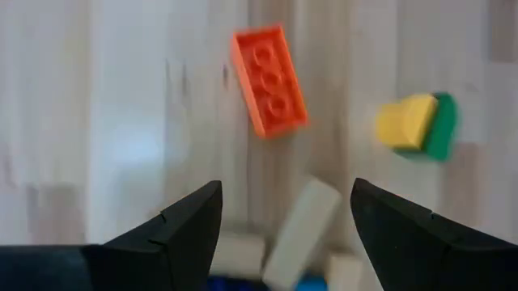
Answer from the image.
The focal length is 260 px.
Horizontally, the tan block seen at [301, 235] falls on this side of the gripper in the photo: right
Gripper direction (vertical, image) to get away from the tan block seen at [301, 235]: up.
